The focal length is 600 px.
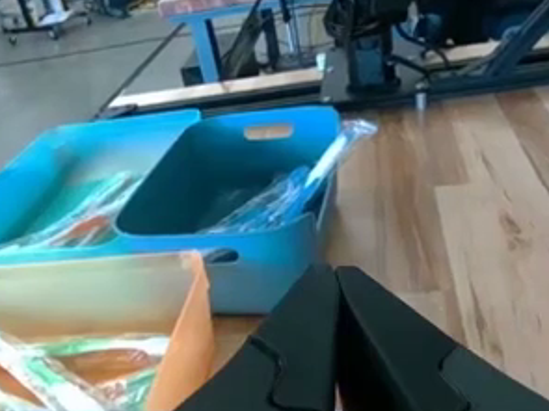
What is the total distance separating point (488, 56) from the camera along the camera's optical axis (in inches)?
27.12

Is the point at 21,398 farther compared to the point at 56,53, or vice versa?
the point at 56,53

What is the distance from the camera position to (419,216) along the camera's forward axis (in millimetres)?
501

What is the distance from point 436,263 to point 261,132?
0.677ft

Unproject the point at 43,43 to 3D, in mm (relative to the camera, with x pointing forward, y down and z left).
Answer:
(5312, -1436, 2044)

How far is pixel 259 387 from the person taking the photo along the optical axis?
0.06 m

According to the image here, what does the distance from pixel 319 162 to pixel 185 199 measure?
4.87 inches

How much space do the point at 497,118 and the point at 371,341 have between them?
0.61 meters

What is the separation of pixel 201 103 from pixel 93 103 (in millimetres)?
3255

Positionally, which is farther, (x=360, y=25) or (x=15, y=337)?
(x=360, y=25)

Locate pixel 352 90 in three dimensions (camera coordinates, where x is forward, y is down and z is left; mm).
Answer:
(721, -138, -94)

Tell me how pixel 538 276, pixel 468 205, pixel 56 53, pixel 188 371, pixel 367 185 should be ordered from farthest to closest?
pixel 56 53
pixel 367 185
pixel 468 205
pixel 538 276
pixel 188 371

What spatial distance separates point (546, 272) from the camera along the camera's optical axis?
41.0 centimetres

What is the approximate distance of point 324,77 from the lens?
763mm

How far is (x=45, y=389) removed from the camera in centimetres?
37.4

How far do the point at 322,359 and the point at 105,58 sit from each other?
4.90 m

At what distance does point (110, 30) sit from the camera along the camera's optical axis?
5.24m

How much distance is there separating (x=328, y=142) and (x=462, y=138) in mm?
160

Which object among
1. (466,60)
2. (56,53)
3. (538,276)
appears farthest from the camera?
(56,53)

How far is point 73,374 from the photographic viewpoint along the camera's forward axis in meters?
0.39

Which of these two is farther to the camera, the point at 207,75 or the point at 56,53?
the point at 56,53

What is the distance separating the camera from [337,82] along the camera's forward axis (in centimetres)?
74.3

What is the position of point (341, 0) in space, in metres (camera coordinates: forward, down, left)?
(0.680, -0.232, -0.076)
